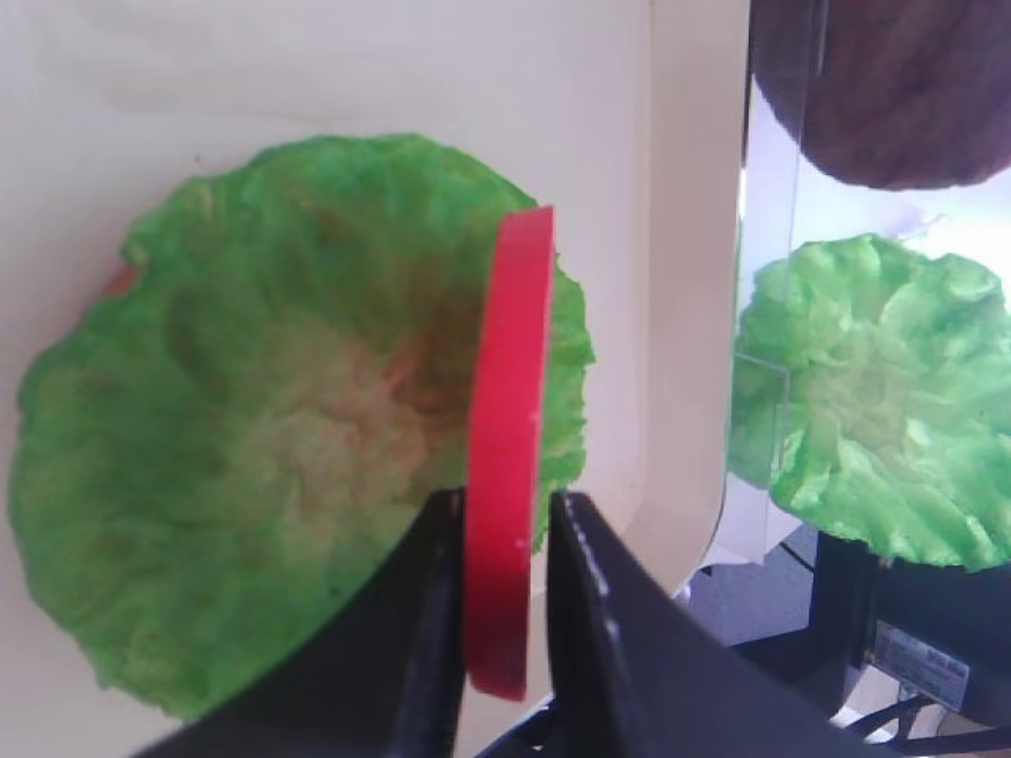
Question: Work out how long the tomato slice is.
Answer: 2.5 in

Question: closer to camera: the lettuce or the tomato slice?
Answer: the tomato slice

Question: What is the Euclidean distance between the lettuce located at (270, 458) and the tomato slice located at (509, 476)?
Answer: 2.7 in

